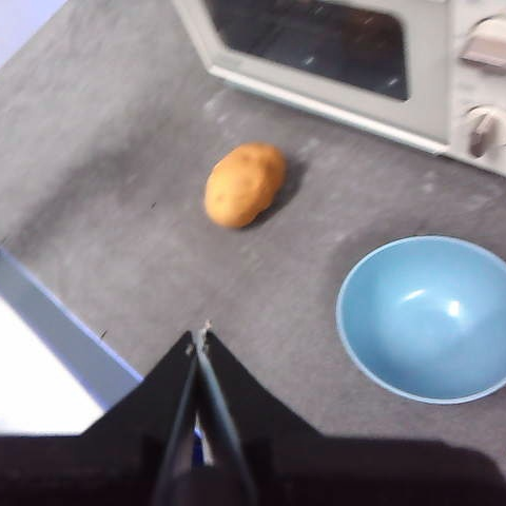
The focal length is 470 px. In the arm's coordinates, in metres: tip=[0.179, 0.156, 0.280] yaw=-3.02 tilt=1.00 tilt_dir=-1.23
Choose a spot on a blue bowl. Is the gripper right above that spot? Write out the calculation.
Blue bowl: pixel (432, 308)
Spot straight below the gripper: (315, 486)
Gap right in the image ≈ 0.109 m
Gap up in the image ≈ 0.123 m
Image right, in the arm's axes = (cos(yaw), sin(yaw)) = (cos(-3.02), sin(-3.02)) = (-0.993, -0.121)
Image up, in the arm's axes = (-sin(yaw), cos(yaw)) = (0.121, -0.993)
Move = gap right × image right + gap up × image up = 0.109 × (-0.993, -0.121) + 0.123 × (0.121, -0.993) = (-0.093, -0.135) m
Goal = tip + move = (0.179, 0.156) + (-0.093, -0.135) = (0.086, 0.021) m
Length of the move = √((-0.093)² + (-0.135)²) = 0.164 m
Lined up (within 0.02 m)? 0.164 ≥ 0.02, so no
